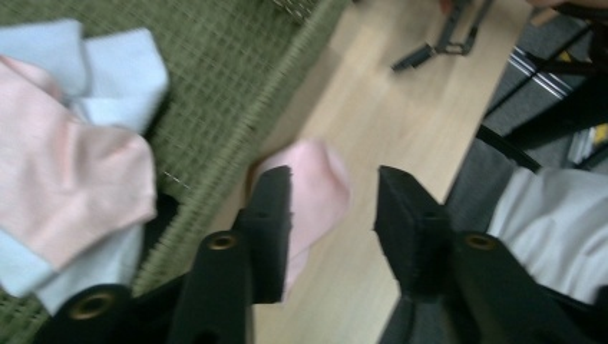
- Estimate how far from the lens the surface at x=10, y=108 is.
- 18.5cm
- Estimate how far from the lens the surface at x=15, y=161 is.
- 18.6cm
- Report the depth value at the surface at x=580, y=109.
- 45.0cm
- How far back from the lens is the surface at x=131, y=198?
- 21.3cm
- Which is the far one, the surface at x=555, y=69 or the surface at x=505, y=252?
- the surface at x=555, y=69
